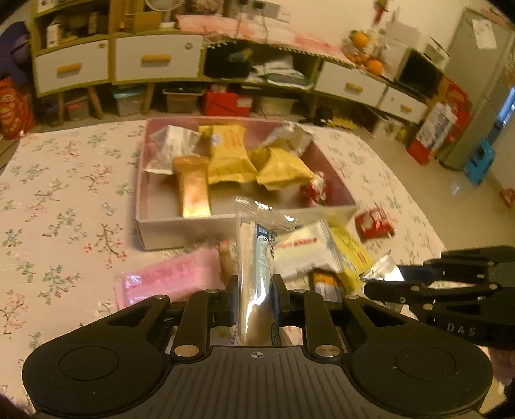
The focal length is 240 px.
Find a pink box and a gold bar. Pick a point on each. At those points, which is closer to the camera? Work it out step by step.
Pink box: at (154, 232), depth ≈ 20.6 cm
Gold bar: at (192, 190), depth ≈ 25.8 cm
Compare the depths: 20.6 < 25.8
Answer: pink box
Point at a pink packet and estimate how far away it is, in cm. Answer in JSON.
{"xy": [168, 277], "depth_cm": 18.2}
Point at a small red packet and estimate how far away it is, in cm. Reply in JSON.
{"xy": [372, 222], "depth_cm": 29.9}
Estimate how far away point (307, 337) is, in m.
0.067
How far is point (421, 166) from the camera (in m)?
1.371
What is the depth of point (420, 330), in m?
0.057
